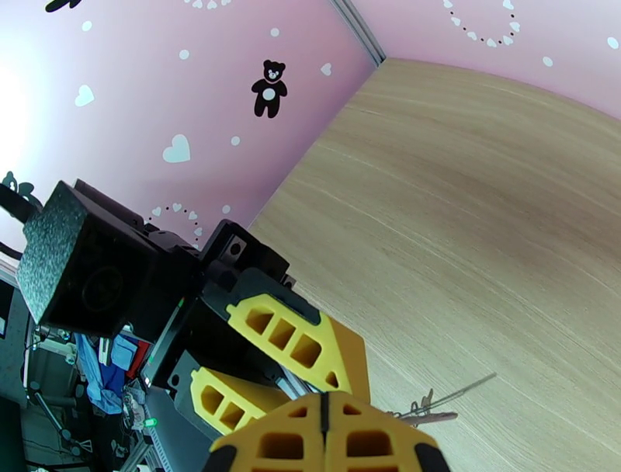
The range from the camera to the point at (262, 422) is 2.8 in.
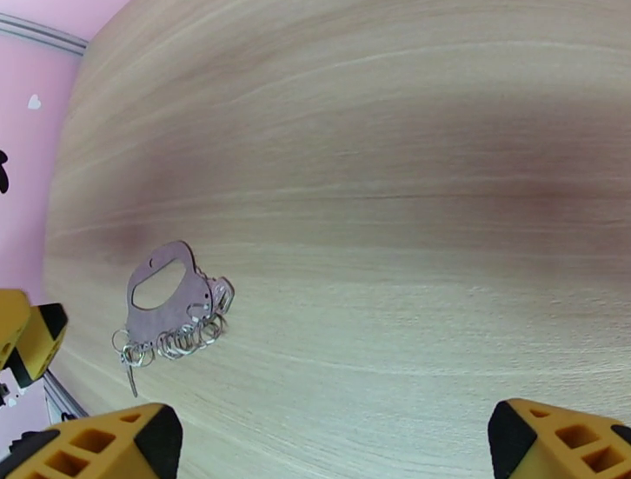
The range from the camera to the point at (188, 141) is 11.9 in.
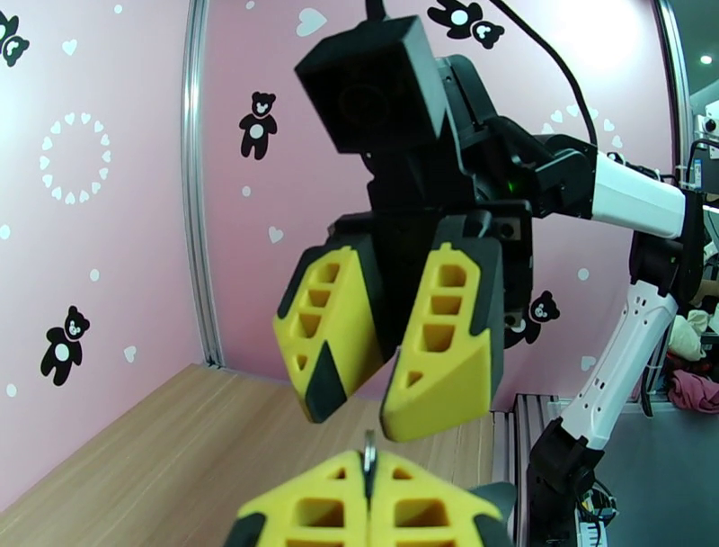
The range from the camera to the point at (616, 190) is 9.9 in.
